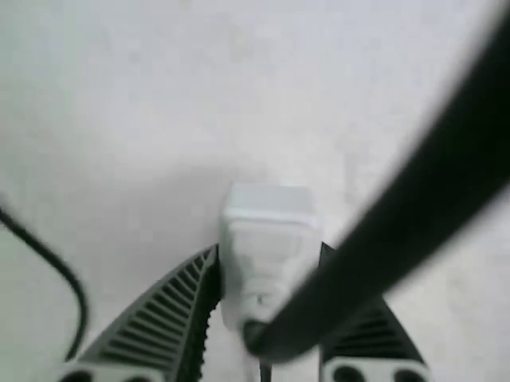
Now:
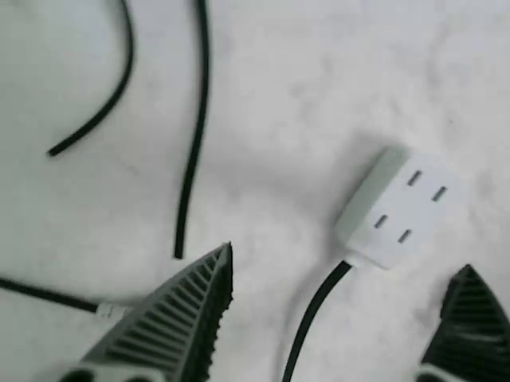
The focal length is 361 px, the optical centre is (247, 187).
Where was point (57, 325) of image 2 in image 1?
out of view
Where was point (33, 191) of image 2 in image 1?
out of view
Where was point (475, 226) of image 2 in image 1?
[468, 328]
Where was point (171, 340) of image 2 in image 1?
on the gripper
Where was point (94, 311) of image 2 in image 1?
out of view
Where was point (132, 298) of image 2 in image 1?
out of view
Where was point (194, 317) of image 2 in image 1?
on the gripper
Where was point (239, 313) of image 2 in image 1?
out of view
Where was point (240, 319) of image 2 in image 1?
out of view
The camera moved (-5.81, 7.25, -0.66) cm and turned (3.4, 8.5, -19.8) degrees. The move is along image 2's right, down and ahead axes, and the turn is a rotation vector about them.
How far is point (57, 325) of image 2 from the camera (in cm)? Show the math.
Match in image 1: out of view, so can't triangulate
Depth by eye ≈ 18.3 cm
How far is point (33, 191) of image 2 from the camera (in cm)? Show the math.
Match in image 1: out of view, so can't triangulate
Depth by eye ≈ 15.6 cm
